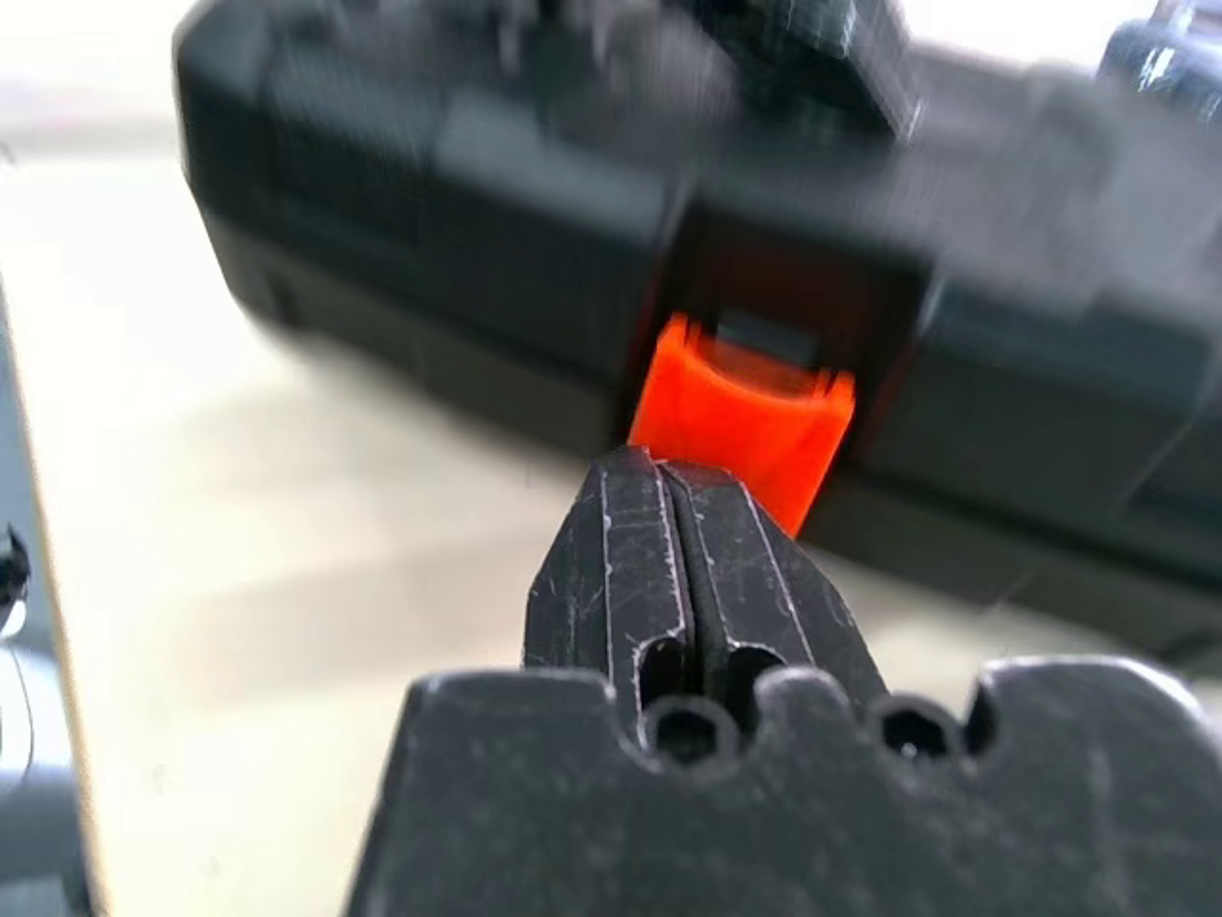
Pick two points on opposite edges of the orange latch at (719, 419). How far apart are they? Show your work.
Actual size ≈ 2.9 cm
Opposite edges: (643, 392), (833, 459)
Apparent size = sqrt((833 - 643)^2 + (459 - 392)^2) = 201 px
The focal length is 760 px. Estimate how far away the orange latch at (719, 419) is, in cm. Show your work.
Depth = focal length * actual size / apparent size = 760 * 2.9 / 201 = 11.0 cm
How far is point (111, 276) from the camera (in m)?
0.167
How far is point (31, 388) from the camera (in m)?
0.141
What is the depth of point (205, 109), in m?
0.118
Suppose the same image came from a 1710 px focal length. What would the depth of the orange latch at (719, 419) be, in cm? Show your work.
Depth = focal length * actual size / apparent size = 1710 * 2.9 / 201 = 24.7 cm
